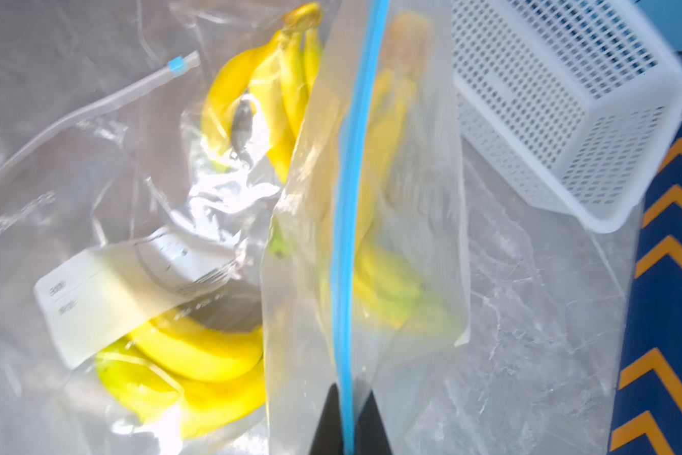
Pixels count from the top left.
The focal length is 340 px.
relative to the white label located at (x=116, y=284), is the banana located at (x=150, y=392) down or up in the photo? down
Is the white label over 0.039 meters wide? yes
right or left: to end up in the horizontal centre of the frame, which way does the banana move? right
